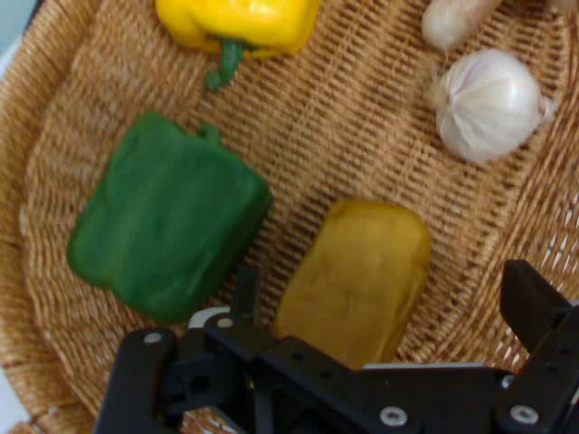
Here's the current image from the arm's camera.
**If a printer prints this photo starting from its bottom edge, which of the green pepper at (177, 207) or the yellow pepper at (353, 293) gets printed first?**
the yellow pepper

**If you covered the right half of this photo with your hand, would most of the green pepper at (177, 207) still be visible?**
yes

**If tape were laid horizontally from the left edge of the picture, which would it reach only using more tape, the green pepper at (177, 207) or the yellow pepper at (353, 293)?**
the yellow pepper

**Is pulling the white garlic bulb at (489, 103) to the left in the photo a way to move it away from the yellow pepper at (353, 293)?**
no

